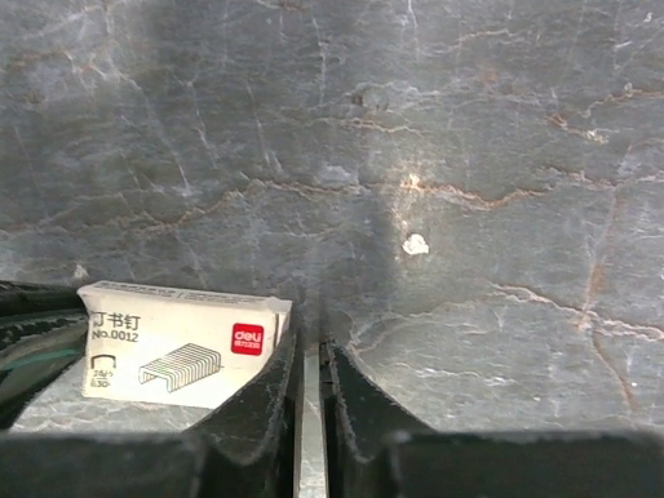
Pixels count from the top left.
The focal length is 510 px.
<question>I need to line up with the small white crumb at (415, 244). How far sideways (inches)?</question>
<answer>Close to 1.2in to the right.</answer>
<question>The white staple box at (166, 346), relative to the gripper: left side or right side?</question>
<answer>Left!</answer>
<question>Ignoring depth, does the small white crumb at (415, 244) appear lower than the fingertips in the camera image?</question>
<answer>No.</answer>
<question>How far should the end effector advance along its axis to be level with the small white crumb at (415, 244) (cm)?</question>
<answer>Roughly 1.9cm ahead of the tips.</answer>
